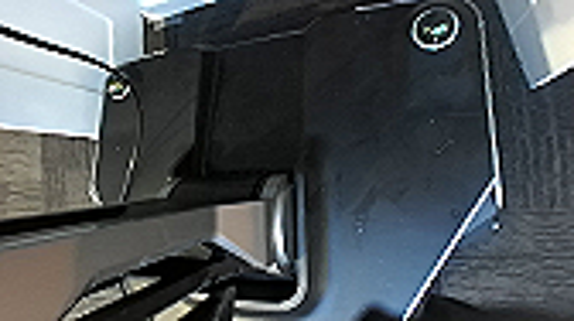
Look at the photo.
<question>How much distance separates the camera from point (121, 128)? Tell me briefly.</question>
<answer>Its depth is about 561 mm.</answer>
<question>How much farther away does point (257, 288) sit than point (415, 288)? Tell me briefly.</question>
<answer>About 72 mm.</answer>
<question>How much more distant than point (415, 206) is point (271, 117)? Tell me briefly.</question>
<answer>The gap is 122 mm.</answer>
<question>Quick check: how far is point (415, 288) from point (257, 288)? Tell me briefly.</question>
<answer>That's roughly 207 mm.</answer>
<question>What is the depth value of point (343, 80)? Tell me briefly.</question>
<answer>About 423 mm.</answer>
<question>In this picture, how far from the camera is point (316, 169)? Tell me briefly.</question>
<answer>410 mm from the camera.</answer>
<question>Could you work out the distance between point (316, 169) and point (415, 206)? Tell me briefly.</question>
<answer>Estimated: 133 mm.</answer>
